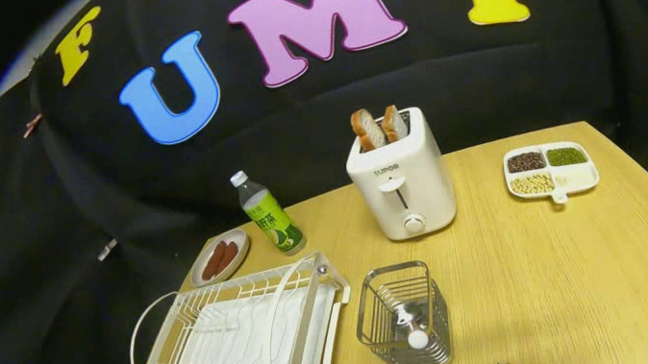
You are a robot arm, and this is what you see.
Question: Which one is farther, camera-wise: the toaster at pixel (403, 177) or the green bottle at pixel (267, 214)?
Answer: the green bottle

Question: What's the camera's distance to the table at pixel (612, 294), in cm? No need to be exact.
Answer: 20 cm

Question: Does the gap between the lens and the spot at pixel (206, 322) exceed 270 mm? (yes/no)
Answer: yes

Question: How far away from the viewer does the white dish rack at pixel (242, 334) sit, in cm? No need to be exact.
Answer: 47 cm

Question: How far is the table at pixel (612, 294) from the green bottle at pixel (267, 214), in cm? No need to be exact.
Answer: 55 cm

